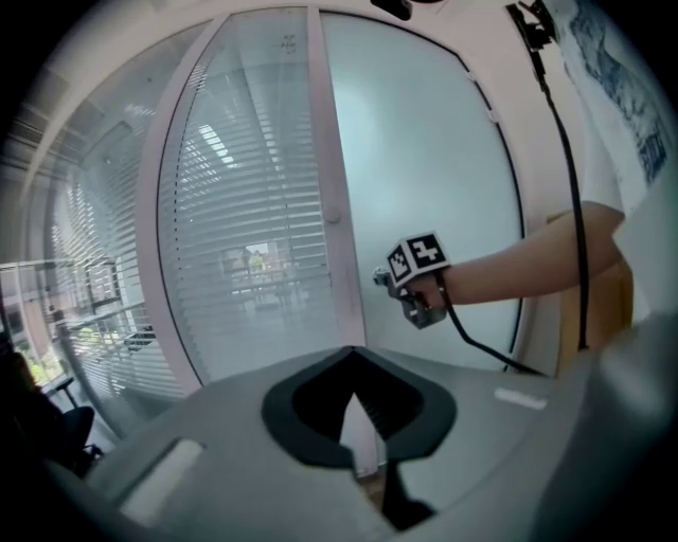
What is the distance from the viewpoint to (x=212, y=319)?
27.0 centimetres

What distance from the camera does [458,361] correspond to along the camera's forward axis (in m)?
0.470

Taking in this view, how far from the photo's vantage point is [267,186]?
27.4 centimetres

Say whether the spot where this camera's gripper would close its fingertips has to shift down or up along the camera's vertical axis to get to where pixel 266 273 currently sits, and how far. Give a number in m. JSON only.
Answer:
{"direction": "up", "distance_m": 0.042}

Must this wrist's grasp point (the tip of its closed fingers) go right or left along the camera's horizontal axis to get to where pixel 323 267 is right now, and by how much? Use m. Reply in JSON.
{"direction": "left", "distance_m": 0.052}

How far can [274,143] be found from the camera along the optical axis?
26.5 cm

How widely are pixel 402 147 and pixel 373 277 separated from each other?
0.357 metres

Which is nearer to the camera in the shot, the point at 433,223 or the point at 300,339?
the point at 300,339

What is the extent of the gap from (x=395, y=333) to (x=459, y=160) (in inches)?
22.73

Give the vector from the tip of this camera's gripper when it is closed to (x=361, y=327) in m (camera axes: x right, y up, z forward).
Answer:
(0.027, -0.079, 0.226)

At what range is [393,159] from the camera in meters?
0.364

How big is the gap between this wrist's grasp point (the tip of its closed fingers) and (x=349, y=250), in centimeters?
22.6

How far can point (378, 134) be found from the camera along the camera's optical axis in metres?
0.367

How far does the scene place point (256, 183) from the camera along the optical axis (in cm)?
26.8

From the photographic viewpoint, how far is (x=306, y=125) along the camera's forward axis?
0.274 metres

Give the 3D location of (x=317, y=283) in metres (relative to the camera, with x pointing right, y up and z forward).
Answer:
(-0.058, -0.032, 0.317)

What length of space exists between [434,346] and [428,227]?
36.1 centimetres

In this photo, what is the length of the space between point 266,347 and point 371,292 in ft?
0.875

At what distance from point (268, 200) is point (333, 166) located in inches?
5.83

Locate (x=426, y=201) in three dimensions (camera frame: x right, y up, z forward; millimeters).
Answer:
(211, 173, 374)

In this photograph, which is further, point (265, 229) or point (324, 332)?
point (324, 332)

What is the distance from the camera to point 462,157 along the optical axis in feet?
1.304

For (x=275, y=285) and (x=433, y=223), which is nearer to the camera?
(x=275, y=285)

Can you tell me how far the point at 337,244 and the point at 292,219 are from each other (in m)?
0.100

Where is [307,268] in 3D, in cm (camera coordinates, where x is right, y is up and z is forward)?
(-7.5, -0.1, 30.9)
